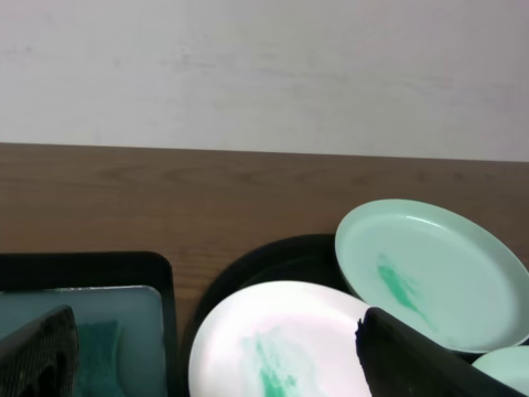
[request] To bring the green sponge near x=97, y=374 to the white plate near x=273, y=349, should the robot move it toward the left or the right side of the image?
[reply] Right.
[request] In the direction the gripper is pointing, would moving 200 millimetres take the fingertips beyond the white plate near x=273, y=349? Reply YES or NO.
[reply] YES.
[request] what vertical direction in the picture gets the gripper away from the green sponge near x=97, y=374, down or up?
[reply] Up.
